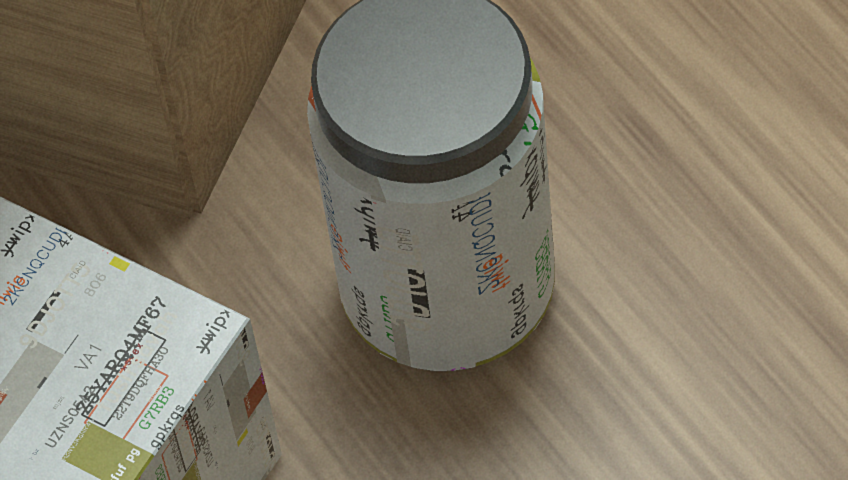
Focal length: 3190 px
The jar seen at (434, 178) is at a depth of 99.7 cm.
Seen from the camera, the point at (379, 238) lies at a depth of 102.8 cm.
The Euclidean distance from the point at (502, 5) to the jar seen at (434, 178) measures 19.8 cm.
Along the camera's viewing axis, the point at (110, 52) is 106.2 cm out.
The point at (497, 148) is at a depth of 99.8 cm.
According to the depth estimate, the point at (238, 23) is 112.2 cm from the camera.
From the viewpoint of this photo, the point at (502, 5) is 118.1 cm away.
